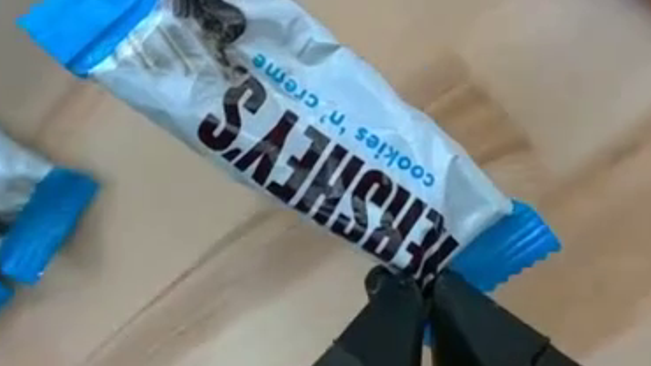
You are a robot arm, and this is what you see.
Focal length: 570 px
**The blue-and-white candy @ (x=292, y=131) or the spot at pixel (x=509, y=88): which one is nearer the camera?**
blue-and-white candy @ (x=292, y=131)

**I'm checking: the spot at pixel (x=602, y=289) further than 23cm from the camera? Answer yes or no.**
No.

**Estimate depth: the spot at pixel (x=519, y=73). Use centimeters.**
13.0

**How far away does the spot at pixel (x=500, y=322) sit from the point where this was shot? Use centimeters.**
7.9

**Who's closer to the camera, the spot at pixel (x=370, y=321) or the spot at pixel (x=7, y=322)?**
spot at pixel (x=370, y=321)

**Depth of the spot at pixel (x=576, y=215) from the viewer? Use centimeters.**
13.6

